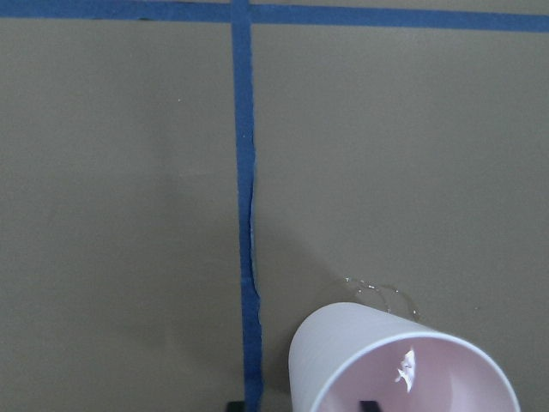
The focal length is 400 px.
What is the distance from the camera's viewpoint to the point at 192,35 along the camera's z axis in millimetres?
203

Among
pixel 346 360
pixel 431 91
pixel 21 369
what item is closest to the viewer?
pixel 346 360

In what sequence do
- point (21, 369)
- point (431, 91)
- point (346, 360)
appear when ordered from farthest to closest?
point (431, 91)
point (21, 369)
point (346, 360)

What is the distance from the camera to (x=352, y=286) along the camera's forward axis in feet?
0.704

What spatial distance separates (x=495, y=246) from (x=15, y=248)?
0.253 meters

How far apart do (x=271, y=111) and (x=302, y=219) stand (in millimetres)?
59

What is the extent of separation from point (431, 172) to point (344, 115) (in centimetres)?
5.8

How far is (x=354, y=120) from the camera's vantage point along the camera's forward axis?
0.214 m

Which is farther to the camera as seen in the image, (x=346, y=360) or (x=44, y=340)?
(x=44, y=340)

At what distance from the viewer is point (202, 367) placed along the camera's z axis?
205 mm

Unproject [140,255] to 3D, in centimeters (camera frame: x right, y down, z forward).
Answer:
(-6.8, 2.4, 20.0)

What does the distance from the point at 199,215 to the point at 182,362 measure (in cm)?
7.6

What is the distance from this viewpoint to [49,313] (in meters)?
0.195

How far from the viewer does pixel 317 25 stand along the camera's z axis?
0.693 ft

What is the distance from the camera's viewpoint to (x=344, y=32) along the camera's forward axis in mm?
213

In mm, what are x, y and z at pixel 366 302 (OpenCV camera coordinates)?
(50, 51, 216)

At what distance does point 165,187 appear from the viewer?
20.2 cm

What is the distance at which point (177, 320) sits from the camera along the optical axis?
0.665 feet

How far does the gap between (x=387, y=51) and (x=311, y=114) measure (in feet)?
0.180

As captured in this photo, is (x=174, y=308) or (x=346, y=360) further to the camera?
(x=174, y=308)

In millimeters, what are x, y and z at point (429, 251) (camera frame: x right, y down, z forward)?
(85, 24, 220)

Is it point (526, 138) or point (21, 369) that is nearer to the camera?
point (21, 369)

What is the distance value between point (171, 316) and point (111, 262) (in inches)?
1.58
